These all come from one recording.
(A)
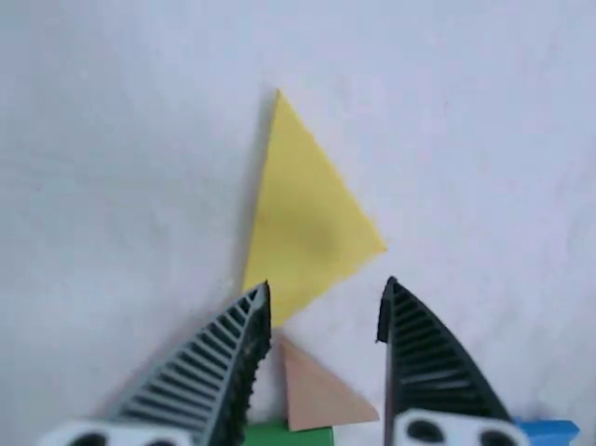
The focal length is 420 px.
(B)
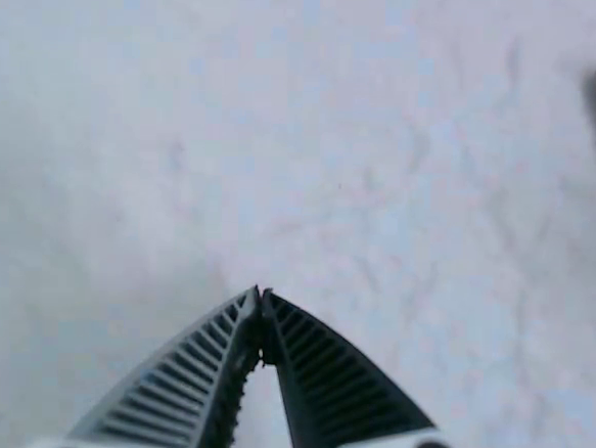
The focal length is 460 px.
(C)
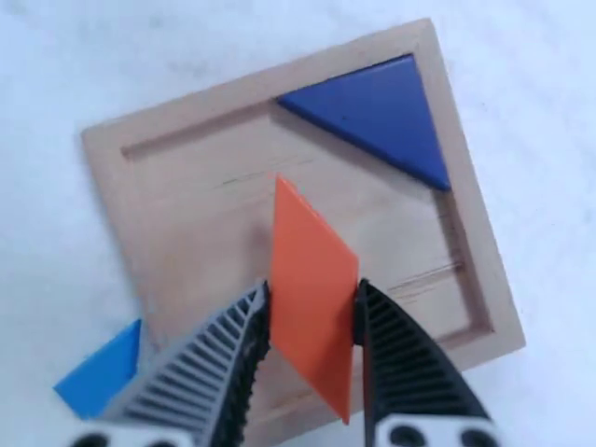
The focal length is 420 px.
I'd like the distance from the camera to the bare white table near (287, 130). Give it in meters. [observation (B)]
0.170 m
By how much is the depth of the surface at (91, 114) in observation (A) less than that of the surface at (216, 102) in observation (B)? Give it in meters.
0.026 m
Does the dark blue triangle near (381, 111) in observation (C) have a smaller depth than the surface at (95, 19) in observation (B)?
yes
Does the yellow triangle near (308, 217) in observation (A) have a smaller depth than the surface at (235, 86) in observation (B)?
yes
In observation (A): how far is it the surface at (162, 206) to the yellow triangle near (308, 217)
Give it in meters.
0.052 m
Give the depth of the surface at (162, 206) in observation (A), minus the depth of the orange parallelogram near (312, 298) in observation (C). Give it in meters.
0.034 m
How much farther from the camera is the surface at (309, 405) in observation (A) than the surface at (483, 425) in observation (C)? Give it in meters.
0.070 m
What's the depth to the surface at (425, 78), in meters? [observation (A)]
0.151 m
